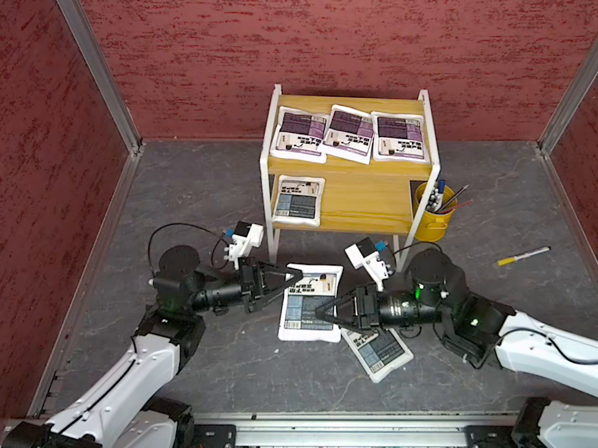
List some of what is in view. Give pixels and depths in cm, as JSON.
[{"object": "yellow pen cup", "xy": [440, 200], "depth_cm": 98.7}]
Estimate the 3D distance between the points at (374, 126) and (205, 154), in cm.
60.4
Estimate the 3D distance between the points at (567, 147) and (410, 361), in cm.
75.6
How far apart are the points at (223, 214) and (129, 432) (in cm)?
55.6
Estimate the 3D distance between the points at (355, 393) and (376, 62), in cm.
74.2
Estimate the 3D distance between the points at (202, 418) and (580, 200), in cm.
103.5
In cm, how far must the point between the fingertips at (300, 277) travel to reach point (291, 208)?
18.5
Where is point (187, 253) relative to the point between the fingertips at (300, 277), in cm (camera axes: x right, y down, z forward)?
-16.1, -5.5, -9.0
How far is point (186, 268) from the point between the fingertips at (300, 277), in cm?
19.5
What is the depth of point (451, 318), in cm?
59.2
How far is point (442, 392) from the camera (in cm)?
82.2
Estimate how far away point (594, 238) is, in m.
1.070
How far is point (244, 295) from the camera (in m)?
0.653
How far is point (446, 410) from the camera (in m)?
0.804
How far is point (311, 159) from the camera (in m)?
0.745
